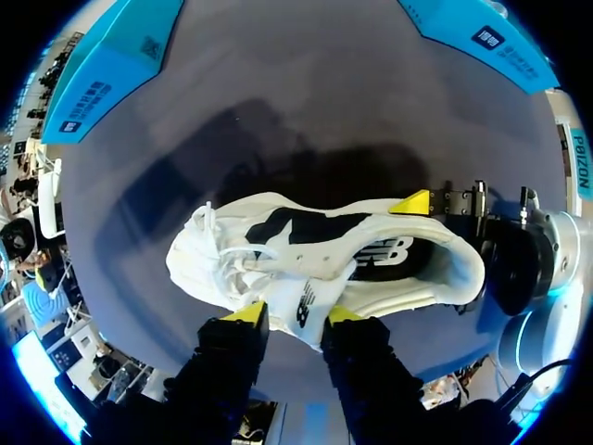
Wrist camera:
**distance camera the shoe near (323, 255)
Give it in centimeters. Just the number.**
10.9

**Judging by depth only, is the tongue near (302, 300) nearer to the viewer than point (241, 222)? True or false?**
True.

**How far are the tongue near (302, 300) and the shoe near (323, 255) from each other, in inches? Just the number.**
1.1

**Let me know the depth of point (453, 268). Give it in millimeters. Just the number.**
112

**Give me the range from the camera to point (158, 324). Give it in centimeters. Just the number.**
27.6

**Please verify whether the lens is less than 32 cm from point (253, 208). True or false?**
True.

